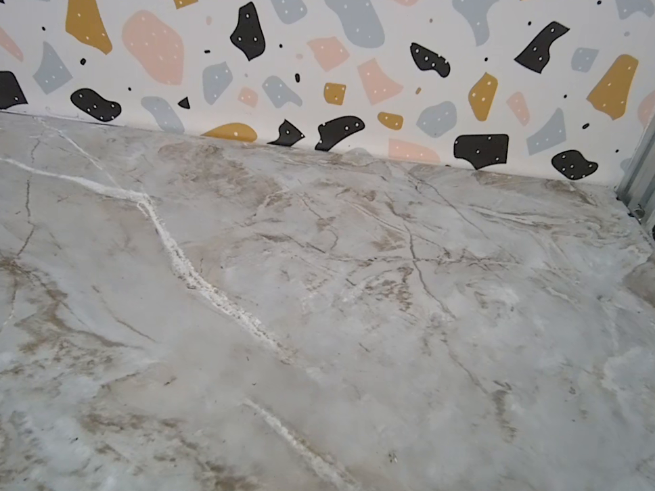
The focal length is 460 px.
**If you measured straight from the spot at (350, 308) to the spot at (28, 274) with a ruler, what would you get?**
around 19.3 centimeters

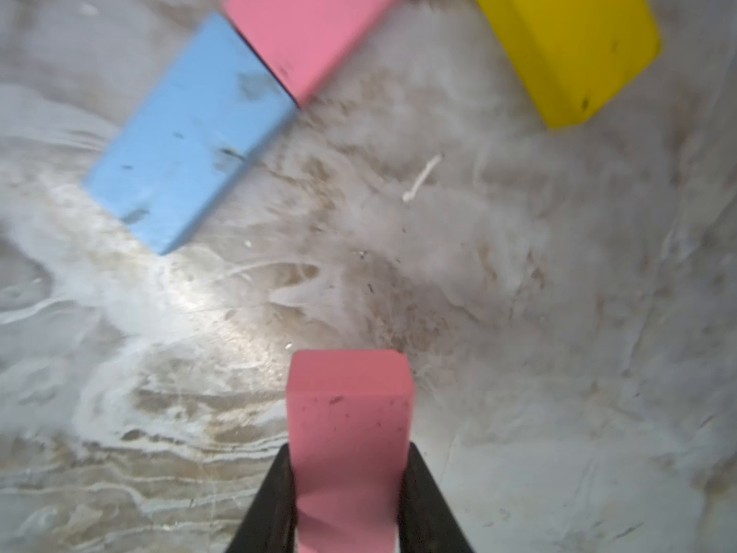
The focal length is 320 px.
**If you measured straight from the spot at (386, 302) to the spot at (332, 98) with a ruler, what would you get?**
around 6.9 centimeters

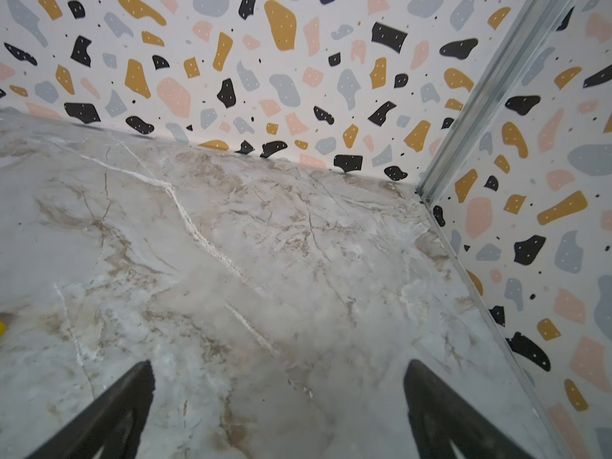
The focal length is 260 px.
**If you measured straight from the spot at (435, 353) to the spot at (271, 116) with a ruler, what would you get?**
around 38.5 centimeters

